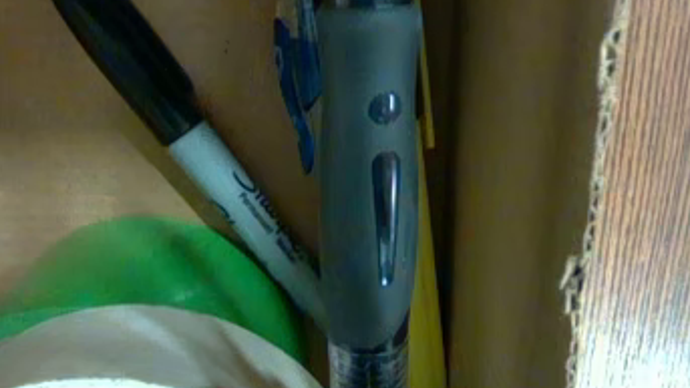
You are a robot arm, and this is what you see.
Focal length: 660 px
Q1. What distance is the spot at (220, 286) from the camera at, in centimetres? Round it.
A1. The depth of the spot at (220, 286) is 16 centimetres.

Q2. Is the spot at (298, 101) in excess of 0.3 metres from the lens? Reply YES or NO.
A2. NO.

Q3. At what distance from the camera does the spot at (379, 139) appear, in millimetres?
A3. The camera sees the spot at (379, 139) at a depth of 77 millimetres.

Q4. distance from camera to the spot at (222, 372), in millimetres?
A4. The camera sees the spot at (222, 372) at a depth of 119 millimetres.

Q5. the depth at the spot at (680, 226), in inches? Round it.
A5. Along the camera's viewing axis, the spot at (680, 226) is 7 inches out.

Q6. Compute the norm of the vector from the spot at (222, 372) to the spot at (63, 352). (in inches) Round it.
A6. The distance separating the spot at (222, 372) and the spot at (63, 352) is roughly 1 inch.

